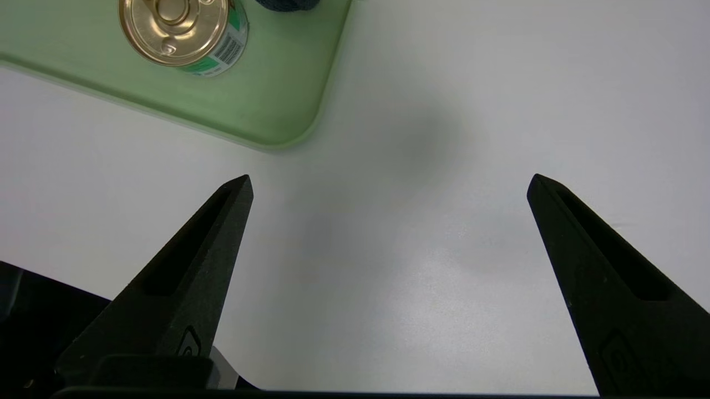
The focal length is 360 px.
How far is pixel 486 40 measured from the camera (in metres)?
0.226

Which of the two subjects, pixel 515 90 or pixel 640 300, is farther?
pixel 515 90

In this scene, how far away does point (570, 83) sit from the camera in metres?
0.223

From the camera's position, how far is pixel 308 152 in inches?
9.46

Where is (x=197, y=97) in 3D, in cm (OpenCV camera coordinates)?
(-10.9, -7.1, 24.2)

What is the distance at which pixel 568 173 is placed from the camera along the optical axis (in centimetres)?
22.7

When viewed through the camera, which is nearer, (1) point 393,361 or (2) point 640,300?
(2) point 640,300

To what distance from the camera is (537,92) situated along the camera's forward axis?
225 millimetres

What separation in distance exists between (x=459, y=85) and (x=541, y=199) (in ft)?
0.465

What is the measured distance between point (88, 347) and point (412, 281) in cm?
19.9

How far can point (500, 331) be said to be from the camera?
0.237 metres

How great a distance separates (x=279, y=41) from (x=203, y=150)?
0.294ft

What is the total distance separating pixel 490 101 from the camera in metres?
0.228

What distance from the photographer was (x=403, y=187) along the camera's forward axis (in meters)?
0.237

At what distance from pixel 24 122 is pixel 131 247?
0.119m

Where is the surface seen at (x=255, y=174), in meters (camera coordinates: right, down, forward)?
(-0.070, -0.018, 0.245)

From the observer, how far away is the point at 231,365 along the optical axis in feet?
0.842

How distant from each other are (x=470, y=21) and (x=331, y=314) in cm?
21.2

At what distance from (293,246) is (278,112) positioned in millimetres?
91

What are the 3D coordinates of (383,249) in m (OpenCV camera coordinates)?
(0.017, 0.032, 0.241)
